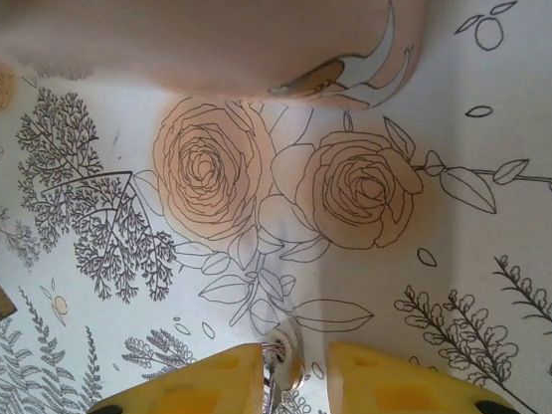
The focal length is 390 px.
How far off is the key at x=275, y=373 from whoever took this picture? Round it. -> Roughly 4 inches
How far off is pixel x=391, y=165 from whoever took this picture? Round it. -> Roughly 3 inches
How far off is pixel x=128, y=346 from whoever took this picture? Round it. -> Roughly 5 inches
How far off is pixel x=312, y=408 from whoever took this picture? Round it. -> Roughly 4 inches
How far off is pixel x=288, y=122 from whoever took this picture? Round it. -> Roughly 4 inches
